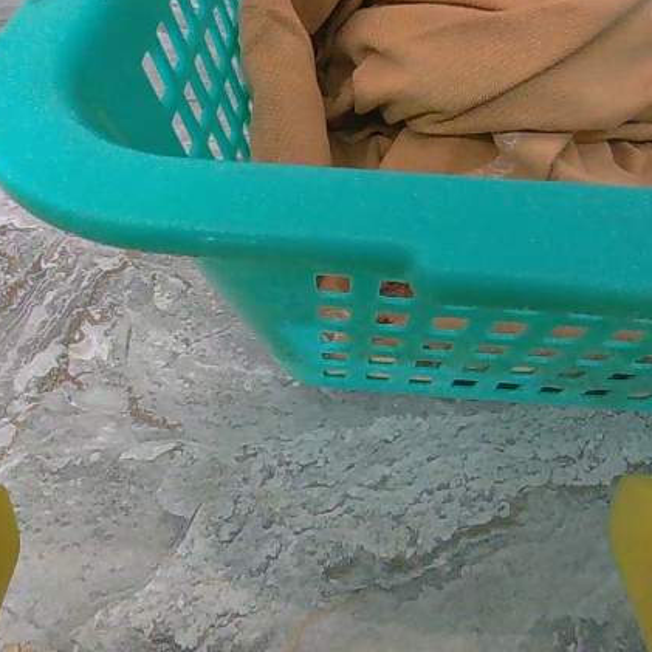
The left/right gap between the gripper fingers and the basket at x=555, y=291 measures 1.0in to the right.
